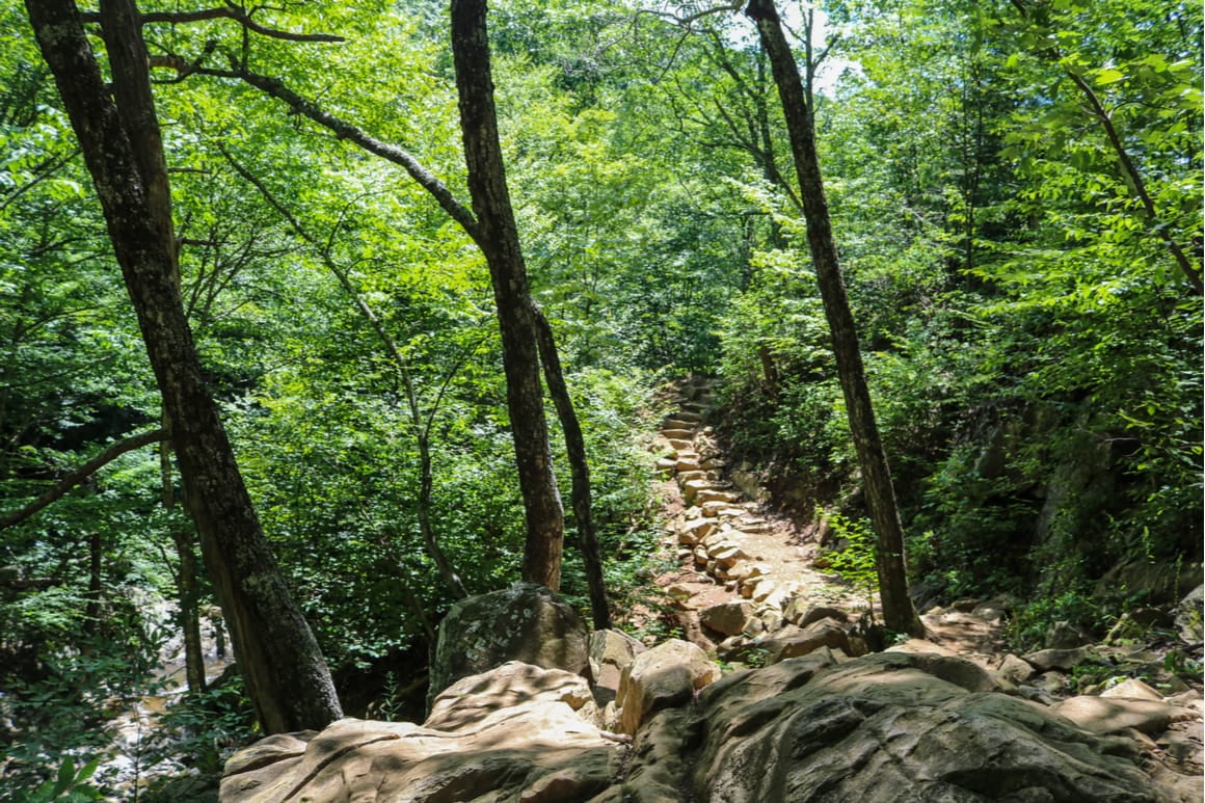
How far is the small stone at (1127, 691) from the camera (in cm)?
281.6
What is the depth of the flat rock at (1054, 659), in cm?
425.0
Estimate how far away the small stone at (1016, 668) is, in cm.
423.0
